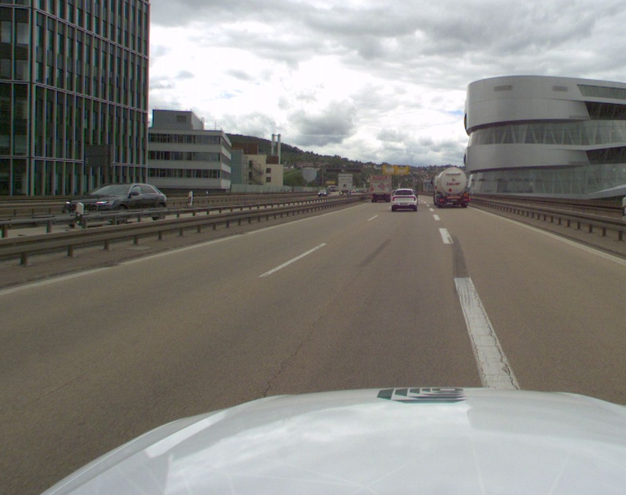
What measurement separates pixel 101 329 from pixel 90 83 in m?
75.9

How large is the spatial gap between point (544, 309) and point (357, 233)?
1268 cm

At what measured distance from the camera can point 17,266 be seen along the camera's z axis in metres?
11.5

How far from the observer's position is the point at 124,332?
6486mm

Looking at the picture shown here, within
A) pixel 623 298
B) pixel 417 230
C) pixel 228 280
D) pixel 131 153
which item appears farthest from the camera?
pixel 131 153

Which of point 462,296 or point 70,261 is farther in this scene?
point 70,261

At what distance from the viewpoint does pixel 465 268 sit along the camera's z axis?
1006cm

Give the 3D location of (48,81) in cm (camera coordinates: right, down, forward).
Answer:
(-3067, -1993, 6843)

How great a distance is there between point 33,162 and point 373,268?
65.6 meters

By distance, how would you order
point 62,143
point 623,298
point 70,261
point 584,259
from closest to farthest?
point 623,298 → point 584,259 → point 70,261 → point 62,143

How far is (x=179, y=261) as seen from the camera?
42.0ft

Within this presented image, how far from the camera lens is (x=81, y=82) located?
7309 cm

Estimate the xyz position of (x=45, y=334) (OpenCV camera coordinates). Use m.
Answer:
(-2.80, 0.89, 6.57)

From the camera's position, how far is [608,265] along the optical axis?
31.7 ft

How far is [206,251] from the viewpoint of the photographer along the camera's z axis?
14.7 meters

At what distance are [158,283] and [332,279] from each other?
296 centimetres

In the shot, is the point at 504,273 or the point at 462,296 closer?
the point at 462,296

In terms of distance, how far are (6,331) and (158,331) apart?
178 centimetres

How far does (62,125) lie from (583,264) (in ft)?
236

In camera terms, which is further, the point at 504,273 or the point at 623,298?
the point at 504,273

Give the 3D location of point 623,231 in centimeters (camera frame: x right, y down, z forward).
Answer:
(846, -36, 1306)

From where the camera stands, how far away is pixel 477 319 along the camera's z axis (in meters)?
6.13

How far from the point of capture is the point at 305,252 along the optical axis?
13.6m
